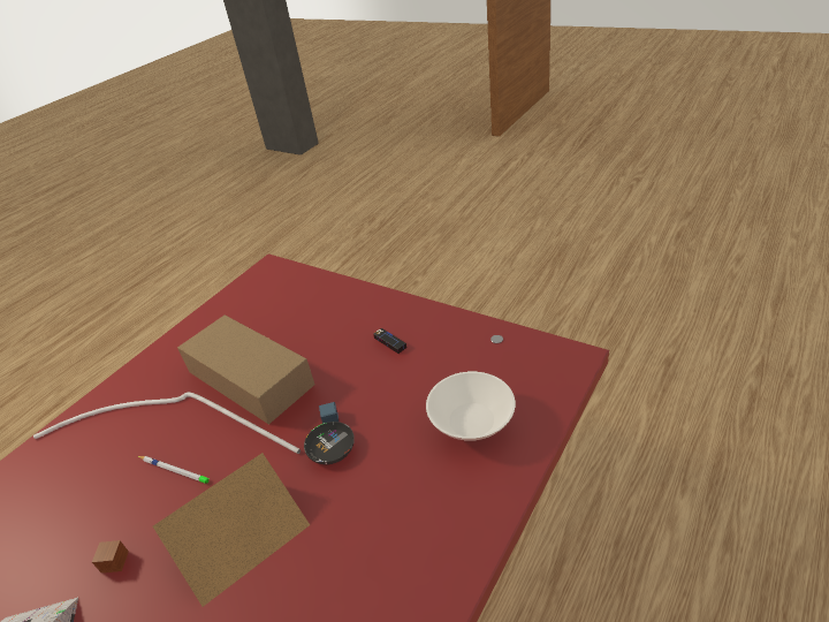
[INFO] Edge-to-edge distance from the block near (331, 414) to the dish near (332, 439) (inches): 0.2 inches
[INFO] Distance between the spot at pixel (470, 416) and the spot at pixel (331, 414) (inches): 7.4 inches
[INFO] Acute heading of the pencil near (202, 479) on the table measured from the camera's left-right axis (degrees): 24 degrees
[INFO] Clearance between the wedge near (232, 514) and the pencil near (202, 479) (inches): 2.6 inches
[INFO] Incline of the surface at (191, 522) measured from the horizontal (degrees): 38 degrees
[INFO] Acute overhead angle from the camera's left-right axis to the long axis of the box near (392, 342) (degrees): 46 degrees
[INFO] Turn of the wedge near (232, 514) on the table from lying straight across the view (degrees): 40 degrees
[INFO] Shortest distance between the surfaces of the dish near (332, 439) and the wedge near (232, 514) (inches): 1.9 inches
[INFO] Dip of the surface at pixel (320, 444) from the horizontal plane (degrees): 0 degrees
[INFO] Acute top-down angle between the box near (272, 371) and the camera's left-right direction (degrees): 39 degrees
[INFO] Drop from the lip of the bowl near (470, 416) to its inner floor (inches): 1.3 inches
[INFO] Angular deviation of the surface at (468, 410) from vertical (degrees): 90 degrees
